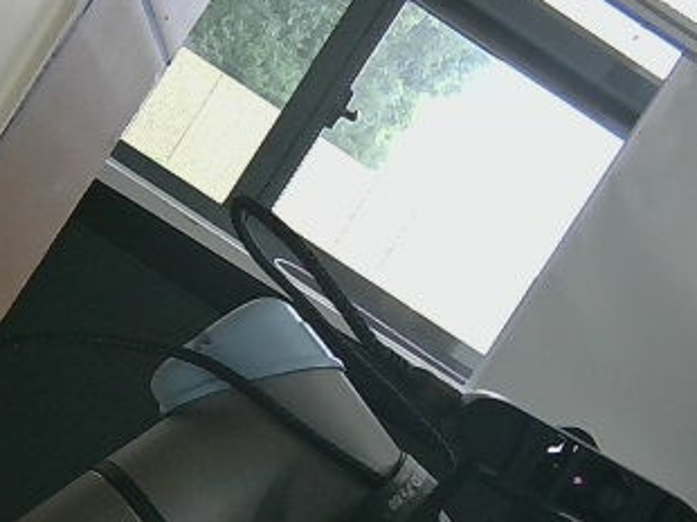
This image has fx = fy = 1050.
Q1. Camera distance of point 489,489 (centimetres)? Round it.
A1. 39 cm.

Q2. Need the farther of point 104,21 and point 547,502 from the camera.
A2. Point 104,21.

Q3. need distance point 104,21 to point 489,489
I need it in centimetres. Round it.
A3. 75 cm.

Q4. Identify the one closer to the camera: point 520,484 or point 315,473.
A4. Point 520,484.

